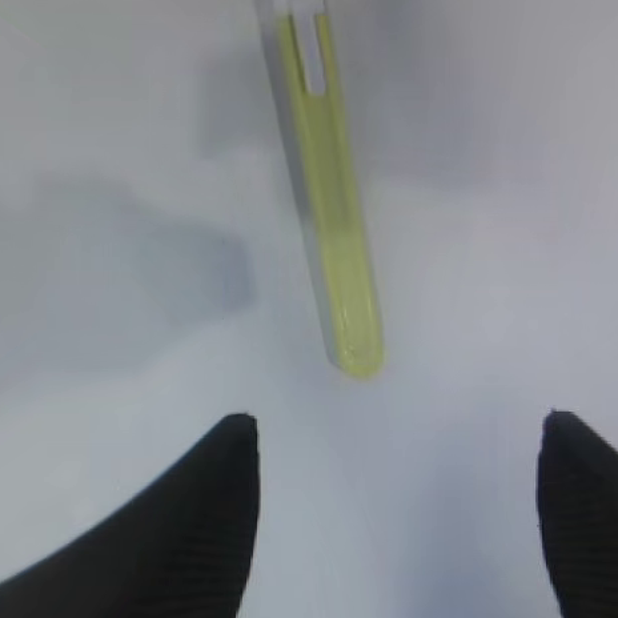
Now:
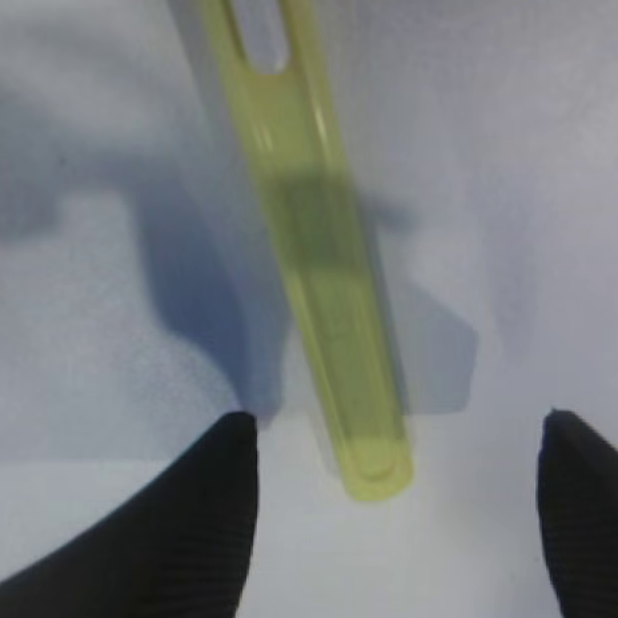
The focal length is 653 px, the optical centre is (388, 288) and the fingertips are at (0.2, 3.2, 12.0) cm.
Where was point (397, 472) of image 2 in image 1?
[374, 350]
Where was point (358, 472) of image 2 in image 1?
[346, 345]
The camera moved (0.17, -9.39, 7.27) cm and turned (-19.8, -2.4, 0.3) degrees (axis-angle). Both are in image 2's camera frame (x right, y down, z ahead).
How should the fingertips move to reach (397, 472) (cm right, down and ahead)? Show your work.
Same point in image 1: (374, 350)
Lens distortion: small
With the camera's turn undone = (374, 350) rotated by (19.8, 2.4, -0.3) degrees = (401, 121)
Shift in y = 121 - 472 = -351 px
Pixels from centre = 121 - 288 = -167 px
Depth = (focal length * move down - pixels from centre * move ahead) / shift = (653 * (-9.39) - (-167) * 7.27) / (-351) = (-6131.67 - (-1214.09)) / (-351) = -4917.58 / (-351) = 14.0 cm
Right of the camera = (x - centre x) * depth / focal length = (397 - 388) * 14.0 / 653 = 0.2 cm
Down from the camera = (y - centre y) * depth / focal length = (472 - 288) * 14.0 / 653 = 3.9 cm
From the fingertips = (right, down, depth) - fingertips = (0.2, 3.9, 14.0) - (0.2, 3.2, 12.0) = (0.0, 0.7, 2.0) cm
Is that point where the fingertips would close? no
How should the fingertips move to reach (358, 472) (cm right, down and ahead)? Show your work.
Same point in image 1: (346, 345)
Lens distortion: small
With the camera's turn undone = (346, 345) rotated by (19.8, 2.4, -0.3) degrees = (373, 116)
Shift in y = 116 - 472 = -356 px
Pixels from centre = 116 - 288 = -172 px
Depth = (focal length * move down - pixels from centre * move ahead) / shift = (653 * (-9.39) - (-172) * 7.27) / (-356) = (-6131.67 - (-1250.44)) / (-356) = -4881.23 / (-356) = 13.7 cm
Right of the camera = (x - centre x) * depth / focal length = (358 - 388) * 13.7 / 653 = -0.6 cm
Down from the camera = (y - centre y) * depth / focal length = (472 - 288) * 13.7 / 653 = 3.9 cm
From the fingertips = (right, down, depth) - fingertips = (-0.6, 3.9, 13.7) - (0.2, 3.2, 12.0) = (-0.8, 0.7, 1.7) cm
Is that point where the fingertips would close? maybe
